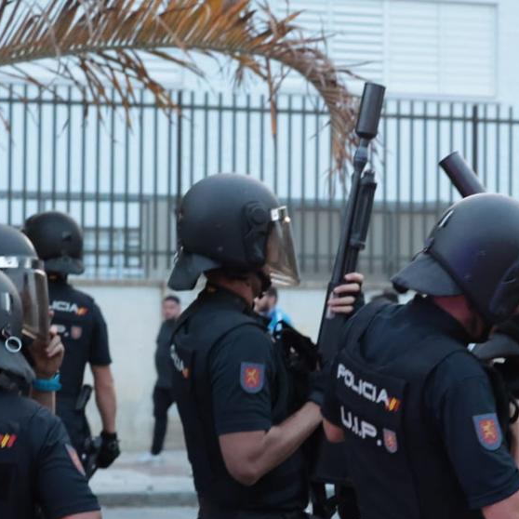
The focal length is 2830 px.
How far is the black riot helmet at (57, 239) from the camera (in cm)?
1269.5
